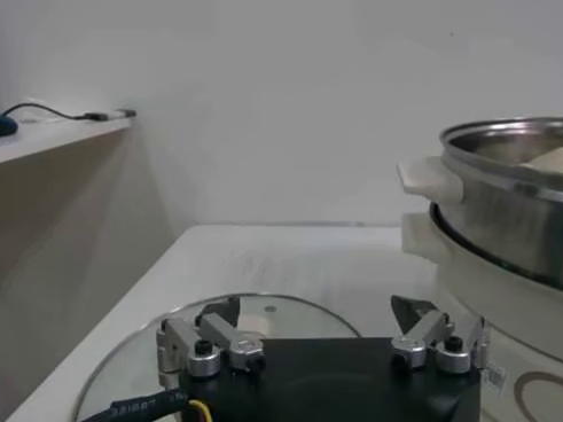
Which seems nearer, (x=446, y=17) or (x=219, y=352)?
(x=219, y=352)

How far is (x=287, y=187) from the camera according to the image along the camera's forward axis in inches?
27.60

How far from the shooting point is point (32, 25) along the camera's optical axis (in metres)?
0.68

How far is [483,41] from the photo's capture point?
564 mm

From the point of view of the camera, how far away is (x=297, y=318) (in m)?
0.45

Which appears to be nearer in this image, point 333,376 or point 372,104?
point 333,376

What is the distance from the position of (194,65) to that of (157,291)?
1.264 ft

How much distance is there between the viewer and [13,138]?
498 millimetres

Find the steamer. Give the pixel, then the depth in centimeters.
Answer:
(546, 229), 22.7 centimeters

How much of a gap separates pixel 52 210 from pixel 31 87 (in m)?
0.24

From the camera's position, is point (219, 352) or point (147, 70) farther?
point (147, 70)

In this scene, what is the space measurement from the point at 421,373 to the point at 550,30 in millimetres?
624

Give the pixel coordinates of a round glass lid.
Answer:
[145,356]

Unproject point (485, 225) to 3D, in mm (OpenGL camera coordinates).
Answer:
(150, -11, -269)

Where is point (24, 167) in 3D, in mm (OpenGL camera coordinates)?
(-503, 84, -755)

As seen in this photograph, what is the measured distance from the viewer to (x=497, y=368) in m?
0.28

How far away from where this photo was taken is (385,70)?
23.97 inches

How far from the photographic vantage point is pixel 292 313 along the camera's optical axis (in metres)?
0.45

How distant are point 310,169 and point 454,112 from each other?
0.856ft
